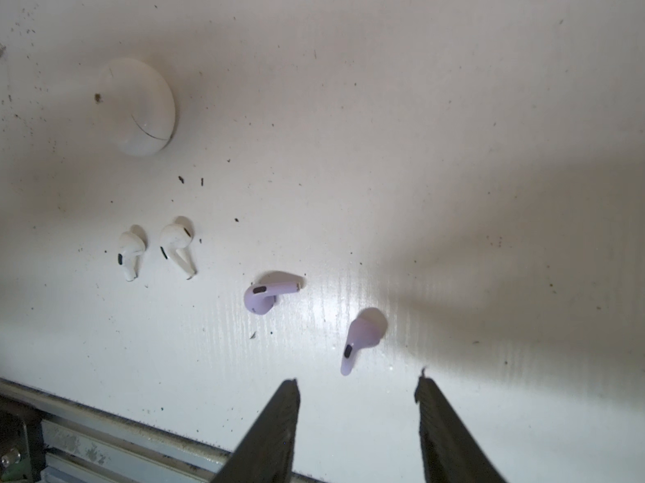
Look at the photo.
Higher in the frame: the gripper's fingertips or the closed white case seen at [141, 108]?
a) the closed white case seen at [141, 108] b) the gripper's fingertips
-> a) the closed white case seen at [141, 108]
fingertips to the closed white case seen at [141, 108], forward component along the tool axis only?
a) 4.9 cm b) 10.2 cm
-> b) 10.2 cm
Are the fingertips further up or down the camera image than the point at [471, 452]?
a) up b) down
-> a) up
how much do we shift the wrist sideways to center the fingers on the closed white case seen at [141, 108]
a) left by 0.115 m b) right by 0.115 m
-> a) left by 0.115 m
